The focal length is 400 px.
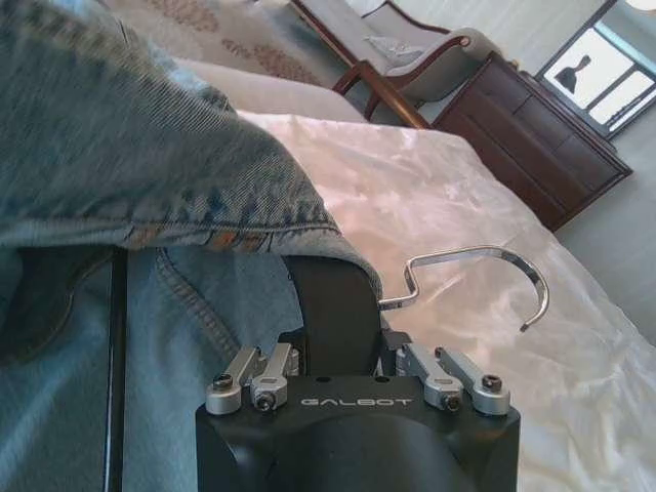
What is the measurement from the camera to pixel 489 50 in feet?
8.756

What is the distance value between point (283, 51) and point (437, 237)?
2.700 meters

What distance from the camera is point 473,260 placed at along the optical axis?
2.641ft

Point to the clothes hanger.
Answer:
[338, 309]

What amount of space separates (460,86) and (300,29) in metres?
1.573

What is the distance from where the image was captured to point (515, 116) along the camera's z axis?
2.665 meters

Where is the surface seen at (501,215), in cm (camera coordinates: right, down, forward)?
(50.8, -9.4, 113.7)

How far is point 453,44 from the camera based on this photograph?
256.5cm

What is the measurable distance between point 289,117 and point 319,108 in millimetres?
672

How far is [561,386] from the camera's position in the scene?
0.685 metres

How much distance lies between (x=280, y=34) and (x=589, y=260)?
299.4 centimetres

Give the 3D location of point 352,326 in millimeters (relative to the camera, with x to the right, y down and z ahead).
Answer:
(14, 37, 193)

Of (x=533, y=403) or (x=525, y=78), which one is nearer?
(x=533, y=403)

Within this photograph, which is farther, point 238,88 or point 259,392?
point 238,88

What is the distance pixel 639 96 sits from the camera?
2614mm

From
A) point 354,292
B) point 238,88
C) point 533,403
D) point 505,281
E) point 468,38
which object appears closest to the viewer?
point 354,292

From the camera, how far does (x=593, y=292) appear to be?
122.1cm

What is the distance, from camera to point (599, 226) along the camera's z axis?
9.543ft
